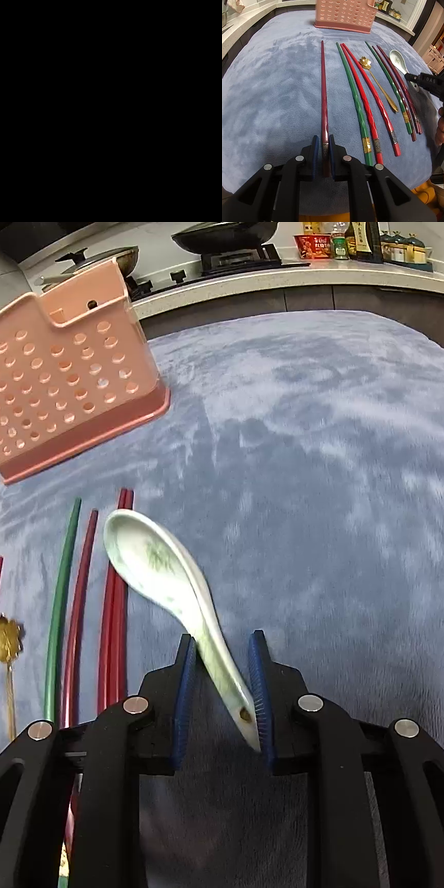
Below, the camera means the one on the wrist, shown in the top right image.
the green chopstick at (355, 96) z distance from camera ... 0.15 m
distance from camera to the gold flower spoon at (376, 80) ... 0.17 m
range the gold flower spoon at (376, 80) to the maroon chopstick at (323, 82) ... 0.10 m
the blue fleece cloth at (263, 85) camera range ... 0.13 m
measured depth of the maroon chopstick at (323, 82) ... 0.15 m
